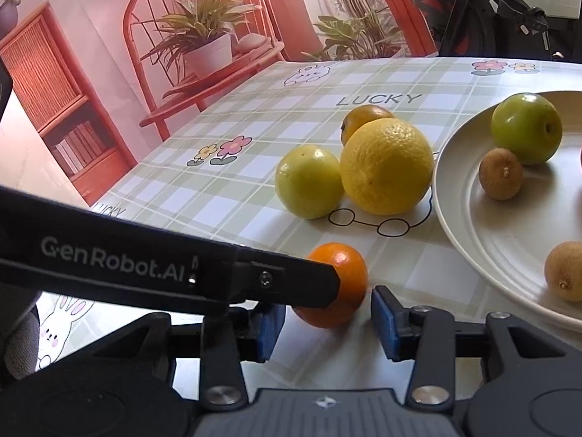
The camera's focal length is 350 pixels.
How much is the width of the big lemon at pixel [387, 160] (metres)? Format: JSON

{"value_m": 0.051}

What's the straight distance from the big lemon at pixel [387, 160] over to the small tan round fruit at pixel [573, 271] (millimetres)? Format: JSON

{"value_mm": 107}

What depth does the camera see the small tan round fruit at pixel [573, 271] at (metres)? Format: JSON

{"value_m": 0.114}

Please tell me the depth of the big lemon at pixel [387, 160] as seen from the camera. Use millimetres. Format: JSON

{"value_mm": 179}

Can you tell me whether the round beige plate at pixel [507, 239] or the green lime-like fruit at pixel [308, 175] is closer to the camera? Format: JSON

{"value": "round beige plate"}

